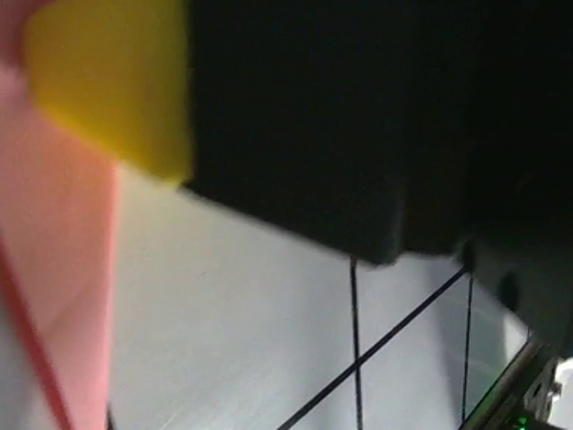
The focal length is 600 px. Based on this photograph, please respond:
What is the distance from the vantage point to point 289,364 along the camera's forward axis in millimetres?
182

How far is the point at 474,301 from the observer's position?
0.978 feet

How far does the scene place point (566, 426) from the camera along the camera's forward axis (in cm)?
55.0

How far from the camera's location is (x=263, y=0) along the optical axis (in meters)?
0.08

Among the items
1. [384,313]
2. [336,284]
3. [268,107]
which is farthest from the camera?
[384,313]

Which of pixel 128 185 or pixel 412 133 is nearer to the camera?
pixel 412 133

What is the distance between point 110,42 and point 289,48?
0.087ft

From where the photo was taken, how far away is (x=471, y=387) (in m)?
0.32

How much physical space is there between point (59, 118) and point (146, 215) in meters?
0.04

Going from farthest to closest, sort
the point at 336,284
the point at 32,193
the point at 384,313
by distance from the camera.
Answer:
1. the point at 384,313
2. the point at 336,284
3. the point at 32,193

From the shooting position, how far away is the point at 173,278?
0.14m

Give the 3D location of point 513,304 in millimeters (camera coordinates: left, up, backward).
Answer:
(-34, -14, -88)

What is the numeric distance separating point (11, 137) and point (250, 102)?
1.89 inches

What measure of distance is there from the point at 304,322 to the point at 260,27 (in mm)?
119

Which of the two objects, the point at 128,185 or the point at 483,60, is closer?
the point at 483,60

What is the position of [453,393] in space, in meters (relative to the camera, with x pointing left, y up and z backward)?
(-0.087, -0.092, -0.299)

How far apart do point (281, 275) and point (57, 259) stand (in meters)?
0.07

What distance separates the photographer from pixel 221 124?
86 mm

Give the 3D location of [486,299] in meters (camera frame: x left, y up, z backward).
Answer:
(-0.106, -0.045, -0.312)

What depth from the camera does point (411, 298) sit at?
241mm

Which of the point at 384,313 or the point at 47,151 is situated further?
the point at 384,313

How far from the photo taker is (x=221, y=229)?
5.92 inches
